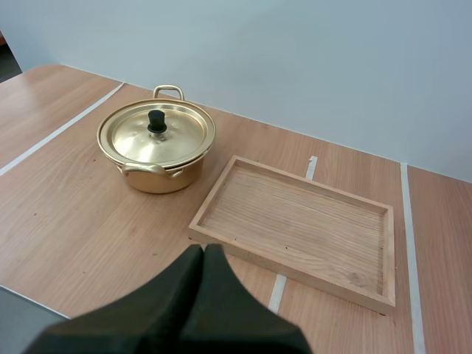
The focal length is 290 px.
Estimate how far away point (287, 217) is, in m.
0.414
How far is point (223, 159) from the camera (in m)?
0.501
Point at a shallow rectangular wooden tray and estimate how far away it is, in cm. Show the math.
Pixel: (295, 222)
Endpoints: (210, 192), (393, 263)
Apparent span = sqrt((393 - 210)^2 + (263 - 192)^2) = 196 px
Physical span ≈ 25.9 cm
Depth = focal length * physical span / apparent span = 290 * 25.9 / 196 = 38.3 cm
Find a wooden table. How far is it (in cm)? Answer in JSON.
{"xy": [74, 214], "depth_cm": 39.5}
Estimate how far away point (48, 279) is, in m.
0.329
